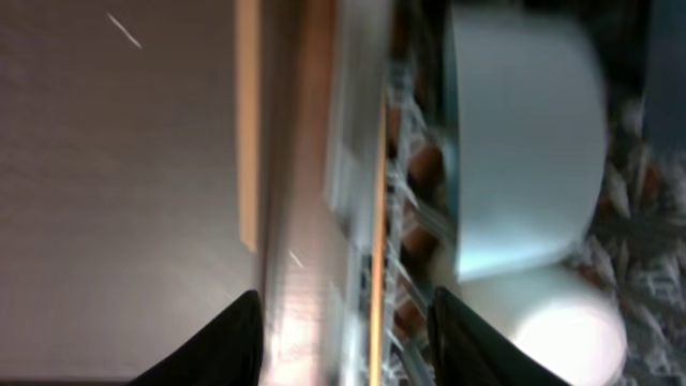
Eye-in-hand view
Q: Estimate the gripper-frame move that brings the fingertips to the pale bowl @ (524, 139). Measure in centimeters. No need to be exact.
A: 6 to the right, 4 up and 4 forward
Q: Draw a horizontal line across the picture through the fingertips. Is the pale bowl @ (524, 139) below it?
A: no
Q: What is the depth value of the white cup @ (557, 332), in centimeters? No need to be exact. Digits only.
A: 15
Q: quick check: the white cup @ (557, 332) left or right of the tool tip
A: right
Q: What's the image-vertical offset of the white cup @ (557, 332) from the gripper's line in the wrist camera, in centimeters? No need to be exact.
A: 5 down
